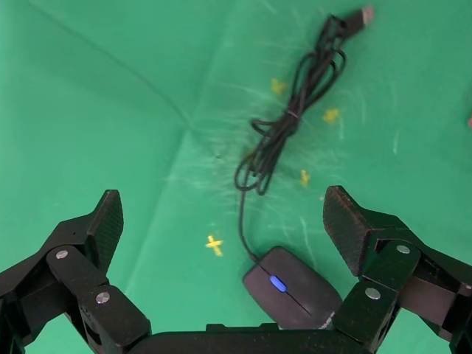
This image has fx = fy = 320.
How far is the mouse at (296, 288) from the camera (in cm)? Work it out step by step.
Physical size: about 6.0 cm
Edge pixels: (269, 316), (314, 271)
Size in pixels = sqrt((314 - 269)^2 + (316 - 271)^2) = 64 px
Distance = focal length * physical size / size in pixels = 320 * 6.0 / 64 = 30.0 cm
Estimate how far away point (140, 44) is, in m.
0.234
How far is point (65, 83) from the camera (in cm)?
23.3
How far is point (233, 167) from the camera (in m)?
0.269
